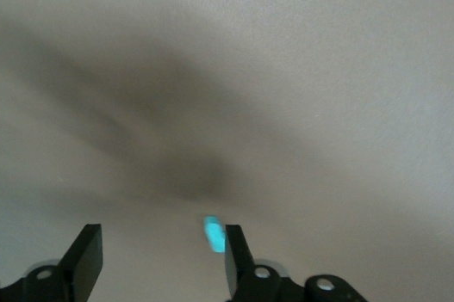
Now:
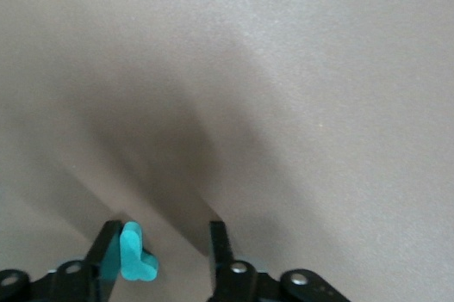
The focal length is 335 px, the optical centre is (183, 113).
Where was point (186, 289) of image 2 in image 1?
[259, 244]
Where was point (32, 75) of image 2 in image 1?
[112, 150]
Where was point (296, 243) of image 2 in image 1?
[323, 192]
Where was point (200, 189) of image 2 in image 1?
[248, 181]
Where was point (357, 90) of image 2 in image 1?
[333, 84]
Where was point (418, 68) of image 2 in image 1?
[370, 55]
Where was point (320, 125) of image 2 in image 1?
[315, 114]
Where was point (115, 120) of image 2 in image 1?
[177, 158]
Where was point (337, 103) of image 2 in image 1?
[322, 97]
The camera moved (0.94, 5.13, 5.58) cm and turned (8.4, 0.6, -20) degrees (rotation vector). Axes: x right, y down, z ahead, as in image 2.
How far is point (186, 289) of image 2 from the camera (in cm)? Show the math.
Match in image 1: (259, 244)
Lens distortion: small
Corrected for the turn = (259, 244) rotated by (-8.4, -0.6, 20) degrees = (199, 323)
Parallax in y = 323 - 289 = 34 px
Pixels from centre = 323 - 113 = 210 px
Depth = (focal length × move down - pixels from centre × move ahead) / parallax = (335 × 5.13 - 210 × 5.58) / 34 = (1718.55 - 1171.8) / 34 = 546.75 / 34 = 16.1 cm
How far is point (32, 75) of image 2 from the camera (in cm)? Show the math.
Match in image 1: (112, 150)
Lens distortion: small
Corrected for the turn = (112, 150) rotated by (-8.4, -0.6, 20) degrees = (90, 172)
Parallax in y = 172 - 75 = 97 px
Pixels from centre = 172 - 113 = 59 px
Depth = (focal length × move down - pixels from centre × move ahead) / parallax = (335 × 5.13 - 59 × 5.58) / 97 = (1718.55 - 329.22) / 97 = 1389.33 / 97 = 14.3 cm
